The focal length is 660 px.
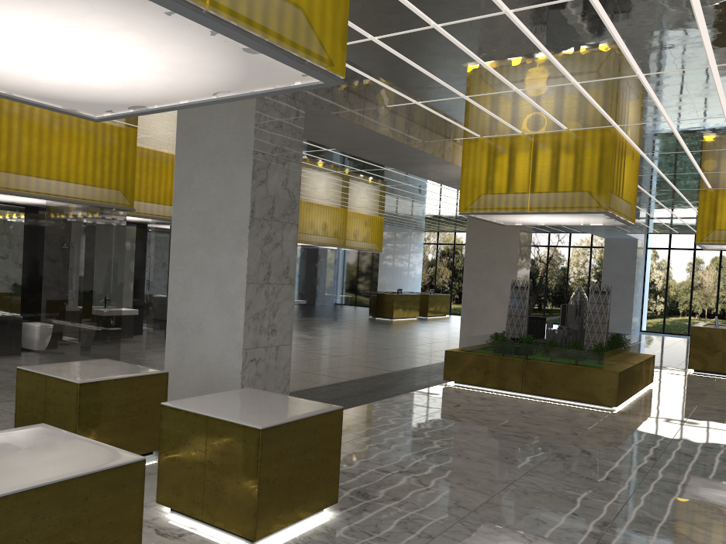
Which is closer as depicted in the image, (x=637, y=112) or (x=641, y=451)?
(x=641, y=451)

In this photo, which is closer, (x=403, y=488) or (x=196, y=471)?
(x=196, y=471)

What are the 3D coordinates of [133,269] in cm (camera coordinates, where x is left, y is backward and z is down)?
(742, -2079, -11)

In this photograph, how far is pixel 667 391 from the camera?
1939 cm

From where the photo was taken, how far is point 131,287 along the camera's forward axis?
2073cm

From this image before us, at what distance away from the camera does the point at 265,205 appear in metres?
10.2

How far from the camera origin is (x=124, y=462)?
4.48 metres

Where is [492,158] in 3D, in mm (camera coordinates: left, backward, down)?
(-2848, -16476, -2602)

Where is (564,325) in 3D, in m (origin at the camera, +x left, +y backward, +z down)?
(-5.17, -19.54, 1.45)

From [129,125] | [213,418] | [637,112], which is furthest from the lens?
[129,125]

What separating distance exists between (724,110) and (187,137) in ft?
32.6

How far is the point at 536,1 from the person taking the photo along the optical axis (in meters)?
8.54

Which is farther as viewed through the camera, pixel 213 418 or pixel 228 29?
pixel 213 418

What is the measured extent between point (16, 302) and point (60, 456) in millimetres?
12556

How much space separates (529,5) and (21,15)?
6449mm

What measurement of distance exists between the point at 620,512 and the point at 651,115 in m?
8.46

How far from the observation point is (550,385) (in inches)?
635

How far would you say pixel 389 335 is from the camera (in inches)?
1156

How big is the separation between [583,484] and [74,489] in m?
7.36

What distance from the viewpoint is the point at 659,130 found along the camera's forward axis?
1572cm

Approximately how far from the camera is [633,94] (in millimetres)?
12784

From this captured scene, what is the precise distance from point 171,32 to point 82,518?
3335 millimetres

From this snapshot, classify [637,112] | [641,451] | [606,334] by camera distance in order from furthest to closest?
[606,334], [637,112], [641,451]
